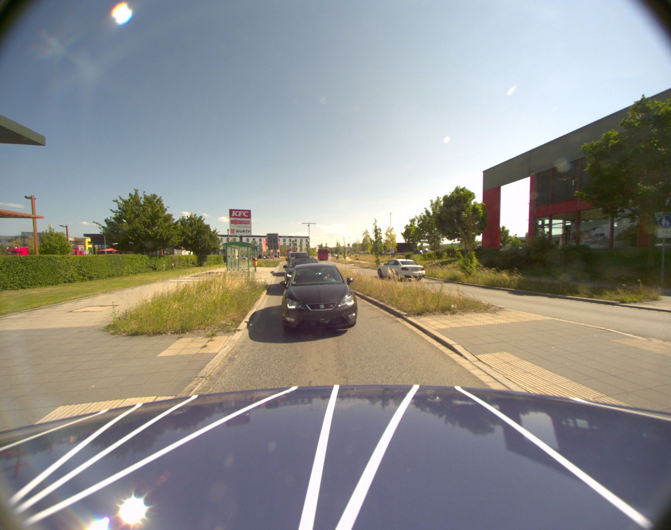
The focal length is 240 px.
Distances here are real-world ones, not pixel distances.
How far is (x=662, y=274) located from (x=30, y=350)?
23.1 m

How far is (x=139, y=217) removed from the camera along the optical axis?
18.5 metres

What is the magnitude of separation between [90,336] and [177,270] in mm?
20807

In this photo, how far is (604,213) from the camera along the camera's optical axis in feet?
46.2

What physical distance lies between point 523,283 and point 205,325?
1294 centimetres

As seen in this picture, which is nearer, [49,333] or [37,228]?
[49,333]

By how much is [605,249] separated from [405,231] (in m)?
19.6

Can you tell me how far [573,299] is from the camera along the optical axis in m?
8.86

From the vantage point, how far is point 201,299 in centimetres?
676

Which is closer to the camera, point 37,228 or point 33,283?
point 33,283

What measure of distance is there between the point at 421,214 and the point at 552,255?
1494 centimetres

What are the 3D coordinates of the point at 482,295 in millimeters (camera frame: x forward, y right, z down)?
(10343, 6418, 1217)

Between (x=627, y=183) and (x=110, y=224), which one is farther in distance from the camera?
(x=110, y=224)

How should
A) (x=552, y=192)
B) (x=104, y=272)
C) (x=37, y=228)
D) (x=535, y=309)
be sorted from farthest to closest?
(x=552, y=192)
(x=37, y=228)
(x=104, y=272)
(x=535, y=309)

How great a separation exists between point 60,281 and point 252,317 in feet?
38.6

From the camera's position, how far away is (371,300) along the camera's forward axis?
8.52 metres

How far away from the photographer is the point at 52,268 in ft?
35.6

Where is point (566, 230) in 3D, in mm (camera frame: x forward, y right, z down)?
(24029, 23392, -3736)

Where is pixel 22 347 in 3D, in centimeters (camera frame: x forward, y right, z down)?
(443, -591, 149)

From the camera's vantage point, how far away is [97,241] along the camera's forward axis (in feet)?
191

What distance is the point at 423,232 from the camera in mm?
29686

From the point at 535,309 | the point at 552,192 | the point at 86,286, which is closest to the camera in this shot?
the point at 535,309

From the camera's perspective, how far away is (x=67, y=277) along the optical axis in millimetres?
11615
